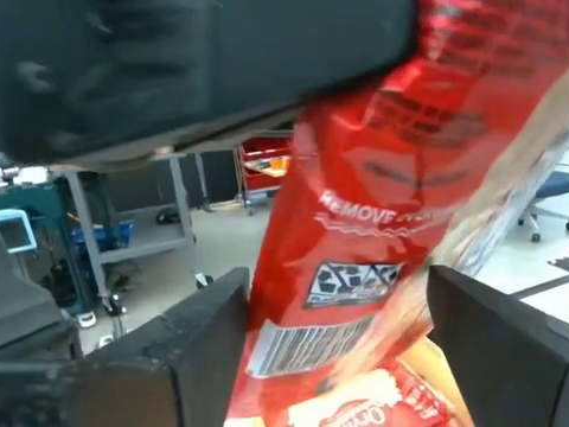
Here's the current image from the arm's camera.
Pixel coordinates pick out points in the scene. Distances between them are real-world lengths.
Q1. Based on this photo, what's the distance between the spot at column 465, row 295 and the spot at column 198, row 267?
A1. Approx. 284.4 cm.

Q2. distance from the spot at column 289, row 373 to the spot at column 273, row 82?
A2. Approx. 8.2 cm.

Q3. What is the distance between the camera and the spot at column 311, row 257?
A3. Approx. 8.2 cm.

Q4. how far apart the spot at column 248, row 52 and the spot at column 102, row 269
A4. Approx. 258.1 cm.

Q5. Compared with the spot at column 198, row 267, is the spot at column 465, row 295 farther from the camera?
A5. No.

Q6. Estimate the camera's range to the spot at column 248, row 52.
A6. Approx. 6.5 cm.

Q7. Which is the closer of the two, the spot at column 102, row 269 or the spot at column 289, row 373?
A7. The spot at column 289, row 373.

